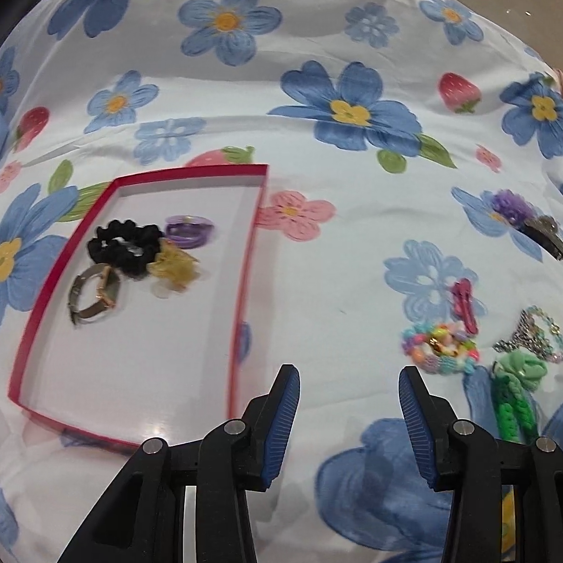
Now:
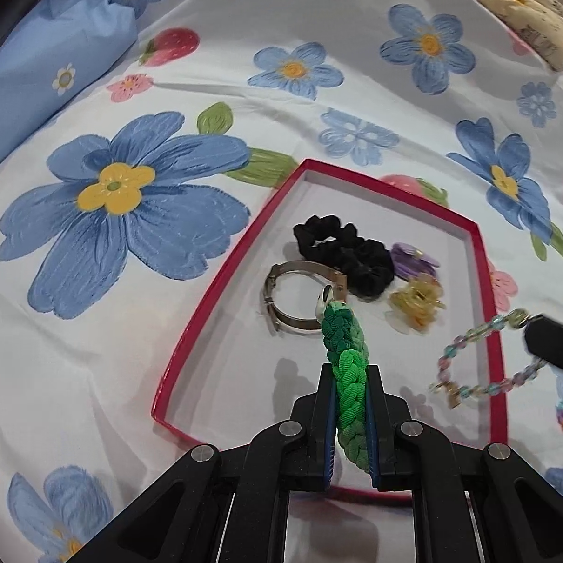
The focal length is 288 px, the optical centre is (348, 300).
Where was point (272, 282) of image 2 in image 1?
[75, 290]
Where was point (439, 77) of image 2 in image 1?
[244, 46]
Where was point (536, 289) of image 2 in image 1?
[375, 204]
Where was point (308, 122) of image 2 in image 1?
[124, 145]
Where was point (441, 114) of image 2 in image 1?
[261, 77]
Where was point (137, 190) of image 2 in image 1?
[11, 258]
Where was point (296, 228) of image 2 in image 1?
[89, 243]
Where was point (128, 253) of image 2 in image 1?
[7, 304]
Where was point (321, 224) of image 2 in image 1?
[105, 232]
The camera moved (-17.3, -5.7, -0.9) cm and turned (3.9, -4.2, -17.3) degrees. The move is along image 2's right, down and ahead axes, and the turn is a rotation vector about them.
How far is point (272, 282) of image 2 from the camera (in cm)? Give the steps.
Same point in image 1: (75, 290)
Lens distortion: too large to triangulate
Estimated depth: about 20.3 cm
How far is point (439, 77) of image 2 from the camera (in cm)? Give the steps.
Same point in image 1: (244, 46)
Lens distortion: too large to triangulate
Estimated depth: about 36.4 cm
